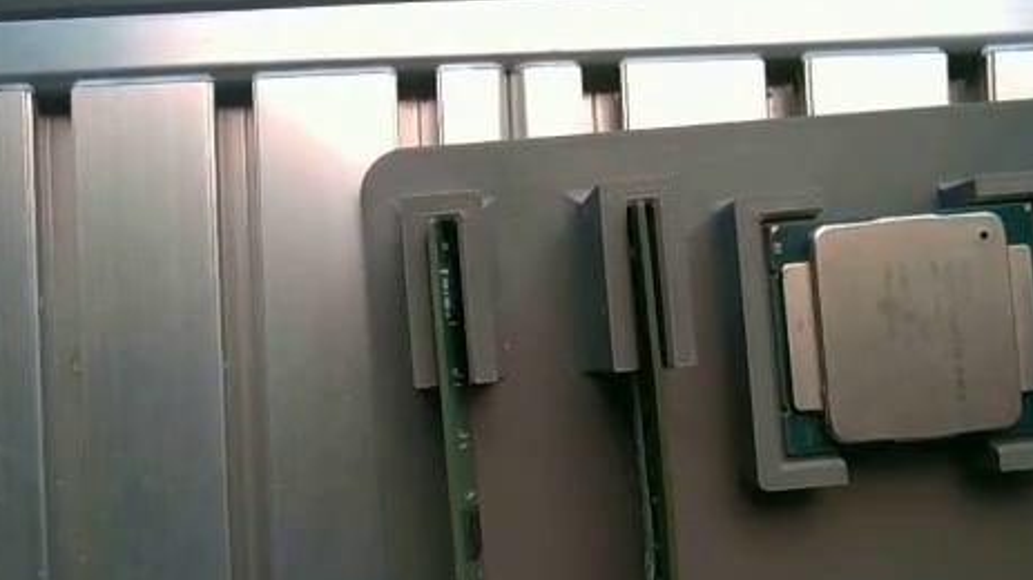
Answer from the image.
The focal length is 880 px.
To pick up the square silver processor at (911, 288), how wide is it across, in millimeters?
~37 mm

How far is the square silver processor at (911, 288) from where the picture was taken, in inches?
~6.6 in

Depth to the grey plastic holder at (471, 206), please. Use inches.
~6.3 in

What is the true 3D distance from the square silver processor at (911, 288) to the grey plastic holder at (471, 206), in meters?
~0.086 m

